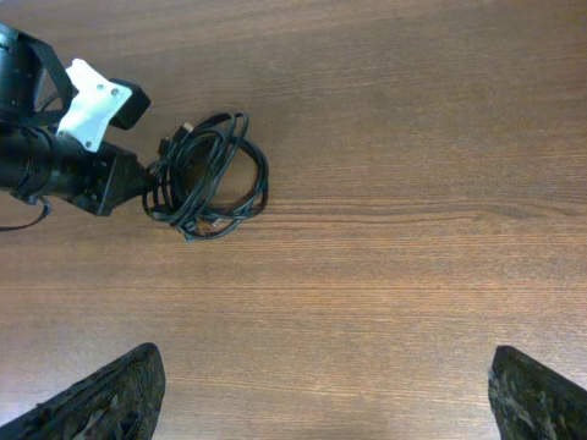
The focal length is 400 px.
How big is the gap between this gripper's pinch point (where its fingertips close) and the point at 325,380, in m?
0.338

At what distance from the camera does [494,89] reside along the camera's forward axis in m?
0.439

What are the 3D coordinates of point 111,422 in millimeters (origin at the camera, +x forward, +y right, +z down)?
(78, -34, 38)

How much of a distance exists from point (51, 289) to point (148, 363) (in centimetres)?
51.4

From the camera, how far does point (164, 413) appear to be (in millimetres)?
442

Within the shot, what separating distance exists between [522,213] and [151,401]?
1.345ft

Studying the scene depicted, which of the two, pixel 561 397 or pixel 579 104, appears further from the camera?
pixel 579 104

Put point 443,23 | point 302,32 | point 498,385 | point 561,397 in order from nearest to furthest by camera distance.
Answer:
point 561,397
point 498,385
point 443,23
point 302,32

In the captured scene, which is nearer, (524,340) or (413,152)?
(524,340)

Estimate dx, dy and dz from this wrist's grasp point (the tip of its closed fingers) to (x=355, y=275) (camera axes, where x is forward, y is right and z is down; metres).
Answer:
(0.331, 0.059, 0.025)

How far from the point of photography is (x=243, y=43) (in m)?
0.552

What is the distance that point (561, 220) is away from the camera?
15.05 inches

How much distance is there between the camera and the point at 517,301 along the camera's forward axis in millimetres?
375

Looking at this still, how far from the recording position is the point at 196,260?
0.481 meters

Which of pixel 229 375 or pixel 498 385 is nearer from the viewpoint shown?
pixel 498 385

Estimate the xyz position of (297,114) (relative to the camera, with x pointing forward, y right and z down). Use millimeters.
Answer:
(498, 6, -132)

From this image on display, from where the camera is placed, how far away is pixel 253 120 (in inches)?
20.20

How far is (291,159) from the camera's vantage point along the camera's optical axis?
483mm

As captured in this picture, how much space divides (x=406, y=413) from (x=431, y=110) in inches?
13.00

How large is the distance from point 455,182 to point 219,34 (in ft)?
1.263

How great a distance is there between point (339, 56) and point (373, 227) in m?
0.232

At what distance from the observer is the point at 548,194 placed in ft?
1.288

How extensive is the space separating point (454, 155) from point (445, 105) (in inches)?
2.55

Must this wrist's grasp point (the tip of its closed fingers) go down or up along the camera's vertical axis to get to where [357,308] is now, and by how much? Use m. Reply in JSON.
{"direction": "down", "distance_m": 0.059}

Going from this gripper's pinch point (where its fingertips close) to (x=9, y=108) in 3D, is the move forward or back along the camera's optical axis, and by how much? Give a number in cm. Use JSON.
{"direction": "forward", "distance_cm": 21.1}

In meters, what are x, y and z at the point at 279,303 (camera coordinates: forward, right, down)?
(0.440, -0.014, 0.092)

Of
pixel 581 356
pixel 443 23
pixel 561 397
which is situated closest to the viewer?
pixel 561 397
